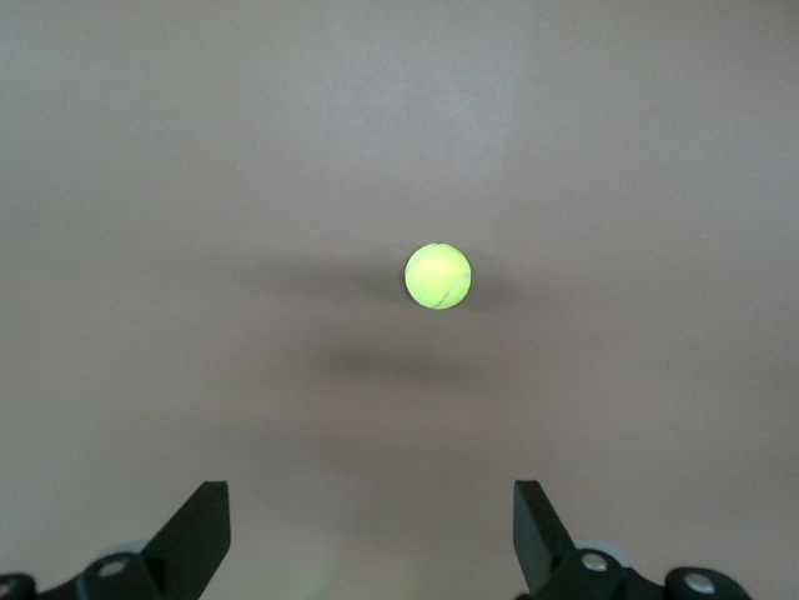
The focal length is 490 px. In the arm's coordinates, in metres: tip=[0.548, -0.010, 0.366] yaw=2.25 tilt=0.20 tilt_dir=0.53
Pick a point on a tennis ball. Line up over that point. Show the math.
Tennis ball: pixel (437, 269)
Going straight down, the gripper lands at: (403, 266)
Error right in the image ≈ 0.034 m
Error up in the image ≈ 0.007 m
Image right, in the arm's axes = (cos(yaw), sin(yaw)) = (cos(2.25), sin(2.25)) = (-0.628, 0.778)
Image up, in the arm's axes = (-sin(yaw), cos(yaw)) = (-0.778, -0.628)
Move = error right × image right + error up × image up = 0.034 × (-0.628, 0.778) + 0.007 × (-0.778, -0.628) = (-0.027, 0.022) m
New position = tip + move = (0.548, -0.010) + (-0.027, 0.022) = (0.521, 0.012) m
Length of the move = √((-0.027)² + 0.022²) = 0.035 m
Lined up to begin with (within 0.02 m)? 0.035 ≥ 0.02, so no
